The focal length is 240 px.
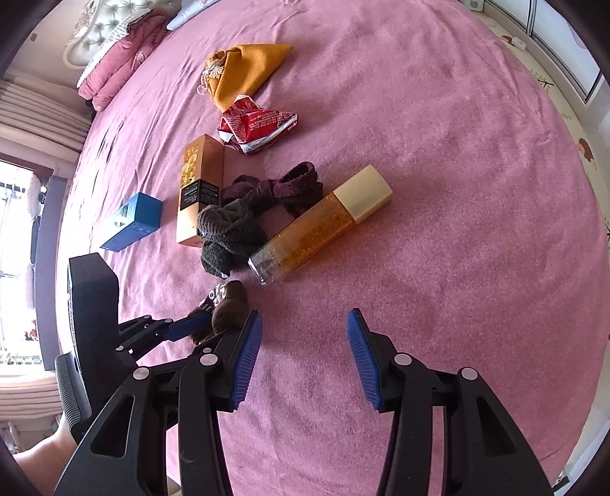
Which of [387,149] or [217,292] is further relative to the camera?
[217,292]

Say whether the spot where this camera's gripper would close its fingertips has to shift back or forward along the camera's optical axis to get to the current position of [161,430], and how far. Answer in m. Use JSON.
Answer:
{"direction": "back", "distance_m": 0.077}

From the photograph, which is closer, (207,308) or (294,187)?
(294,187)

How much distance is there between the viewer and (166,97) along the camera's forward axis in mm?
370

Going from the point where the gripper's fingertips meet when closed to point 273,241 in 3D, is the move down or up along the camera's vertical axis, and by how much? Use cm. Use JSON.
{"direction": "up", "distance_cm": 4.8}

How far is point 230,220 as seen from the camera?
7.13 inches

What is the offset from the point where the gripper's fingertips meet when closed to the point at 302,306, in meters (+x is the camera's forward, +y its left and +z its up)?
(0.061, 0.002, -0.005)

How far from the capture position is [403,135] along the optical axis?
0.17 m

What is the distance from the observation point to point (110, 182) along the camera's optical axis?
42.9cm

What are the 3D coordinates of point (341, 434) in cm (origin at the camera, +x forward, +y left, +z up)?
(15.9, -3.3, -15.4)

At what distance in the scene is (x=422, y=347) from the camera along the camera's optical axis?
14.9 centimetres

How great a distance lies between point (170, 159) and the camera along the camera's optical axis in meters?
0.31

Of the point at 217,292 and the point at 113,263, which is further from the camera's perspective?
the point at 113,263

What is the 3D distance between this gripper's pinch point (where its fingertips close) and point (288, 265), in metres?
0.06

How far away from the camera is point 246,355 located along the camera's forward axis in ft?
0.30

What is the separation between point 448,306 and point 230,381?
154 mm

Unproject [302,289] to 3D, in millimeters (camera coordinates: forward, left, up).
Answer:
(192, 1, -27)

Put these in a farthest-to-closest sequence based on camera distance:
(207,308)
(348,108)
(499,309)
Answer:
(207,308)
(348,108)
(499,309)

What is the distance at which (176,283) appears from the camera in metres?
0.26

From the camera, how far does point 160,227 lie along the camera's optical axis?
29.0 cm

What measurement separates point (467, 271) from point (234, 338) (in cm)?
16.3

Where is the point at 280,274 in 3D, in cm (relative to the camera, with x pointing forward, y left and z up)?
(18.0, 1.8, -1.4)

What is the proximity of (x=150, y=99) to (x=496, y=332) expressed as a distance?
0.80 meters

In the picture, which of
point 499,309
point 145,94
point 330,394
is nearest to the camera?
point 499,309

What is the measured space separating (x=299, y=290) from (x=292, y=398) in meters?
0.10

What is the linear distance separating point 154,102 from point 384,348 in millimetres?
669

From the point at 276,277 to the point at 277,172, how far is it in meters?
0.10
